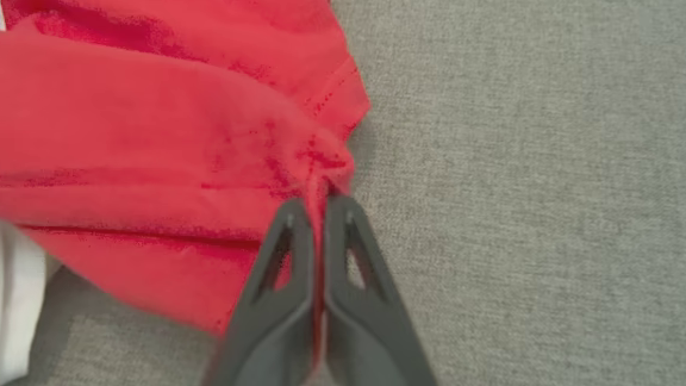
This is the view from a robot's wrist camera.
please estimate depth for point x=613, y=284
169 millimeters
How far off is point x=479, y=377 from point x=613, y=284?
47 millimeters
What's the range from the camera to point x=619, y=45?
223 millimeters
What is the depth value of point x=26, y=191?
144 millimeters
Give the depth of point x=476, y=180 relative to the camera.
189 millimeters
